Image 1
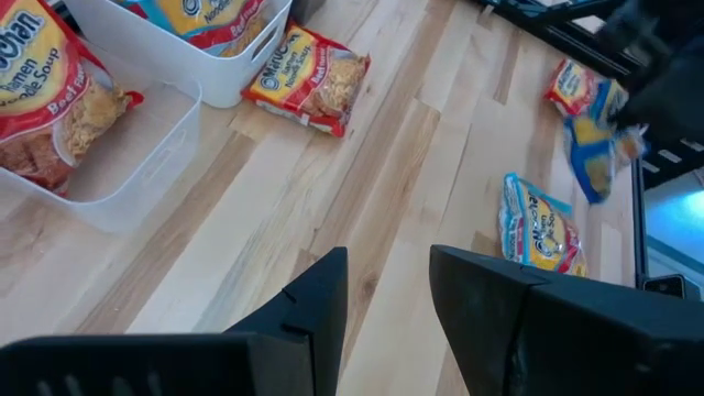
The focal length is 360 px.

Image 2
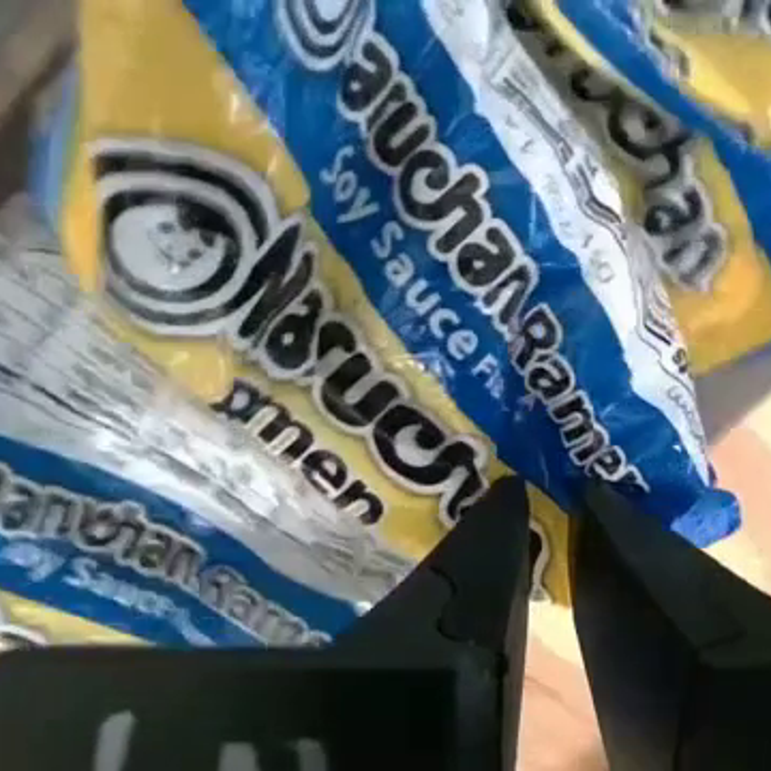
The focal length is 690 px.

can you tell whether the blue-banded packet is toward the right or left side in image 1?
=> right
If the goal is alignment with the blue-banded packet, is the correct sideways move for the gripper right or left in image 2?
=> left
